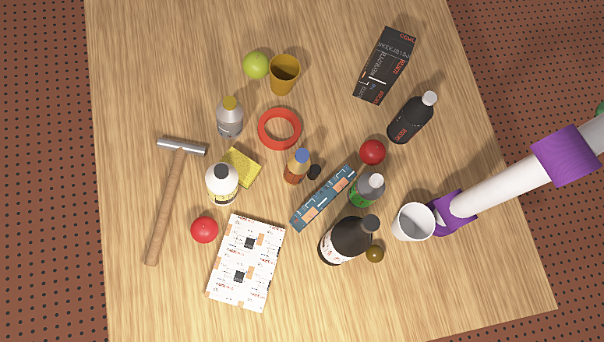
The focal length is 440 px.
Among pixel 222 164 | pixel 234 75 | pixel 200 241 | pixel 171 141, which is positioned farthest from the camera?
pixel 234 75

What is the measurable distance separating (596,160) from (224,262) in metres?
0.71

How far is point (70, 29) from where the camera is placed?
7.015 feet

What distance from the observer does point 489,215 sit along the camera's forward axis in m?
1.11

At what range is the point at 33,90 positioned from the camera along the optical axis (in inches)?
79.24

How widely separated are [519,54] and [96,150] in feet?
7.67

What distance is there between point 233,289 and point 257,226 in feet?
0.48

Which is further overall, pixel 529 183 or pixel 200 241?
pixel 200 241

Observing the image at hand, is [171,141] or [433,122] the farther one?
[433,122]

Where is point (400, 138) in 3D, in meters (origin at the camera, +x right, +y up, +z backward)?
(0.247, 0.082, -1.105)

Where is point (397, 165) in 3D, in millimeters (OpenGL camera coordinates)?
(241, 14, -1120)

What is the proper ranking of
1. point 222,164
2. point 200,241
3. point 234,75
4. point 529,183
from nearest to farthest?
1. point 529,183
2. point 222,164
3. point 200,241
4. point 234,75

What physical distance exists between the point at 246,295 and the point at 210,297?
0.264ft

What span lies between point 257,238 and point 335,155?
0.29 metres

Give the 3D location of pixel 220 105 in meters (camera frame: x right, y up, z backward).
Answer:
(-0.179, 0.145, -0.973)

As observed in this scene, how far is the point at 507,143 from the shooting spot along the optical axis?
2.30 m

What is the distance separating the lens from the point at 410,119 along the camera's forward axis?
101.8 cm

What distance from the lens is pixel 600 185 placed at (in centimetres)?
230.4

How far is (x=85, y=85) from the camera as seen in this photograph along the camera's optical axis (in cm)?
205.8

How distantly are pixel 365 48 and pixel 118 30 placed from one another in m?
0.65

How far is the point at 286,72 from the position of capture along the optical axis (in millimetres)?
1124

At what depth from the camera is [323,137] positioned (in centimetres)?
111.4
